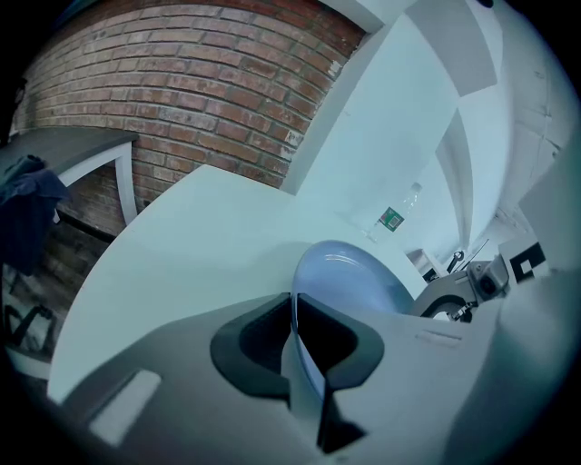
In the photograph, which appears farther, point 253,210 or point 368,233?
point 368,233

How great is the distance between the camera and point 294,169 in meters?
0.456

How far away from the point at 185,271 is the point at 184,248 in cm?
2.8

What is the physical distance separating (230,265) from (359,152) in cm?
41.2

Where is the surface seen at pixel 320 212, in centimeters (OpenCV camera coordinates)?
(8.6, -5.2, 39.1)

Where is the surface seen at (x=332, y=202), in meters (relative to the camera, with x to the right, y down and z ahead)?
(0.132, -0.087, 0.425)

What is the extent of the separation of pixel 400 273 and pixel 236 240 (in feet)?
1.510

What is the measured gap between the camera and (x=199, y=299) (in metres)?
0.098

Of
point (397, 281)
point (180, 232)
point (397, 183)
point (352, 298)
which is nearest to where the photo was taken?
point (180, 232)

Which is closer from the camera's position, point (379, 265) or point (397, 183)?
point (379, 265)

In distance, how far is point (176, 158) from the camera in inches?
15.56

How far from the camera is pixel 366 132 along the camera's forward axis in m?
0.296

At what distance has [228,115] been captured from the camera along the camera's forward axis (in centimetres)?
35.6

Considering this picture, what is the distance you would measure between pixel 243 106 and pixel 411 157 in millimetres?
596

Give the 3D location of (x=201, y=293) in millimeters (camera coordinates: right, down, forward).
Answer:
(-80, 57, 102)

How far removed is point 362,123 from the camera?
0.924ft

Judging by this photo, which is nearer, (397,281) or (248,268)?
(248,268)

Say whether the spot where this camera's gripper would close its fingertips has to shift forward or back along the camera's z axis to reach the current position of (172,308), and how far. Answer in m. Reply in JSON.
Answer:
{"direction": "back", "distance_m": 0.030}

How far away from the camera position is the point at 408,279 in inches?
13.73

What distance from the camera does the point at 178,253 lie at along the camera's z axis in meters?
0.115

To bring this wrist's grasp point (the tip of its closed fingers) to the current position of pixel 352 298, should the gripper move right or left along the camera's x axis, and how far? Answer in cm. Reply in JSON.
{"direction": "right", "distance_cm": 8.5}

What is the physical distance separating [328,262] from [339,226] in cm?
19.2

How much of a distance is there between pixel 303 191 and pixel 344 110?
240 mm

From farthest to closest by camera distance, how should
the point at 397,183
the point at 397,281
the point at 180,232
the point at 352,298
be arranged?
the point at 397,183, the point at 397,281, the point at 352,298, the point at 180,232

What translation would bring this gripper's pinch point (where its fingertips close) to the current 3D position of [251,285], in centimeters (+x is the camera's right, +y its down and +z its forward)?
(-5.0, 0.5, 2.3)

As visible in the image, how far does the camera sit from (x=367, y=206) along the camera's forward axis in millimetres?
451

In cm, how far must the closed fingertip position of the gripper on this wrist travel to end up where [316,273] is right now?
7.3
